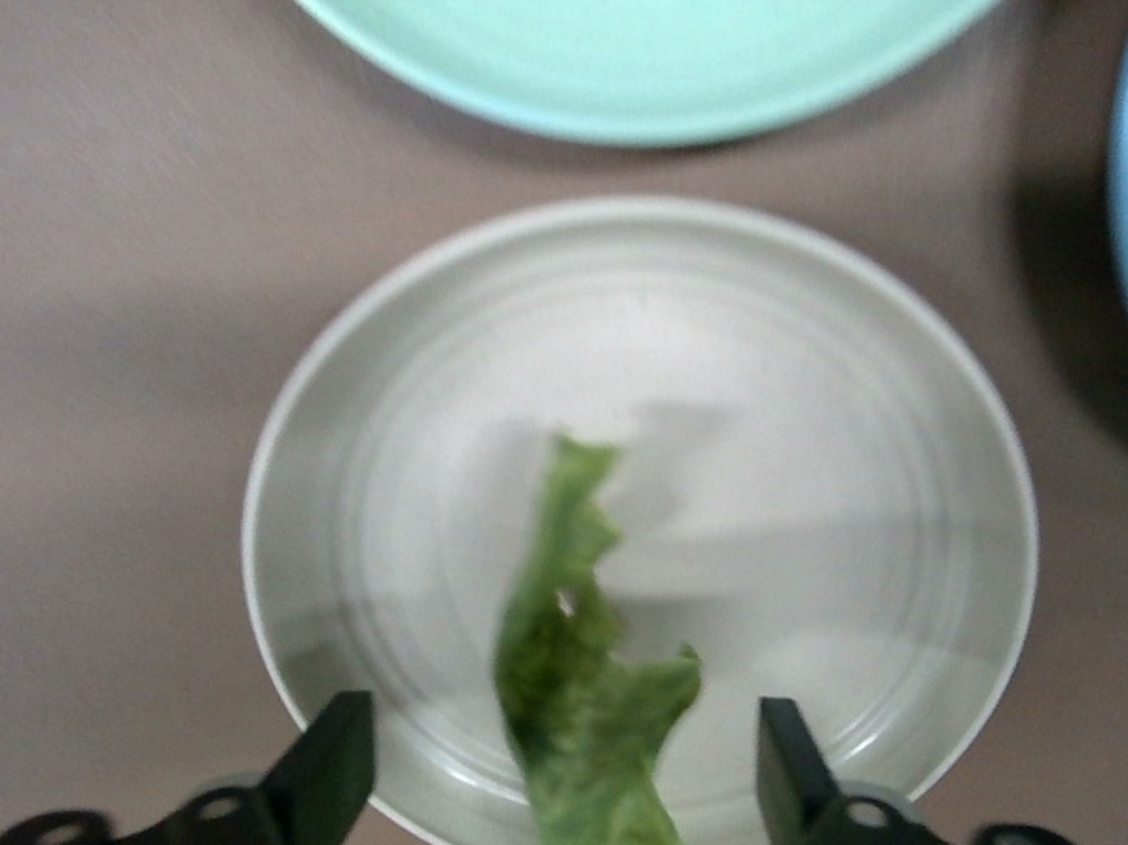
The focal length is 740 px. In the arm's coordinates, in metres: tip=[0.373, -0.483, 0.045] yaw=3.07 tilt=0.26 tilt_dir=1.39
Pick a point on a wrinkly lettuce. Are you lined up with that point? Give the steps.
Wrinkly lettuce: pixel (588, 715)
Going straight down, the gripper lands at: (568, 724)
Error right in the image ~ 0.005 m
Error up in the image ~ 0.002 m
Image right, in the arm's axes = (cos(yaw), sin(yaw)) = (cos(3.07), sin(3.07)) = (-0.997, 0.072)
Image up, in the arm's axes = (-sin(yaw), cos(yaw)) = (-0.072, -0.997)
Move = error right * image right + error up * image up = 0.005 * (-0.997, 0.072) + 0.002 * (-0.072, -0.997) = (-0.005, -0.002) m
Goal = tip + move = (0.373, -0.483) + (-0.005, -0.002) = (0.368, -0.485) m
Length of the move = sqrt((-0.005)**2 + (-0.002)**2) = 0.005 m
Lined up (within 0.02 m)? 0.005 < 0.02, so yes
